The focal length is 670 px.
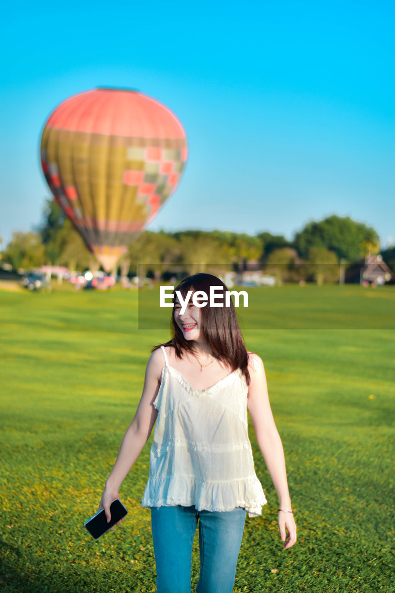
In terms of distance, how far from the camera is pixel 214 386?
287 centimetres

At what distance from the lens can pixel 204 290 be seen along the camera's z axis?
2873 mm

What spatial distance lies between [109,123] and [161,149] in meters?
3.18

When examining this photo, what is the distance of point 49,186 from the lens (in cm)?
3753

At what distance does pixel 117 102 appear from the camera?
3606 centimetres

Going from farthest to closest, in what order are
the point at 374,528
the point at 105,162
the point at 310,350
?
the point at 105,162, the point at 310,350, the point at 374,528

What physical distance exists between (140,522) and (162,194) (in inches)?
1281

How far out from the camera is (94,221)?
37.2 metres

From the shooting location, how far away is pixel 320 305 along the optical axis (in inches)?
1489

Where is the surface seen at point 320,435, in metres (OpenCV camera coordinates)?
(1.47, 1.66, 7.99)

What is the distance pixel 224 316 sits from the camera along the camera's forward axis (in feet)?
9.61

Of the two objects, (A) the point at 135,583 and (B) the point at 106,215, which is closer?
(A) the point at 135,583

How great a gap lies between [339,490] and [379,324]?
21.2 metres

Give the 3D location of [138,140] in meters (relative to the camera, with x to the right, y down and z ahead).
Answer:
(-3.11, -8.21, 35.12)

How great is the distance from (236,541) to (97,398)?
7207mm

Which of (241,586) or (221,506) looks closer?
(221,506)

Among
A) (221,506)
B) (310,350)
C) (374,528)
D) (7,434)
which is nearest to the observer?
(221,506)

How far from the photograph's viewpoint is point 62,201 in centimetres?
3747

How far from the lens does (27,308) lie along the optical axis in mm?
31688

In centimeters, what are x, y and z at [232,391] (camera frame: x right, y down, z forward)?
(15, 41, 288)

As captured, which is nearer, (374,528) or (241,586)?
(241,586)

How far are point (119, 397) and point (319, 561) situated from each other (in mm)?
5753

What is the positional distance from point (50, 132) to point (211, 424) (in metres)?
35.1
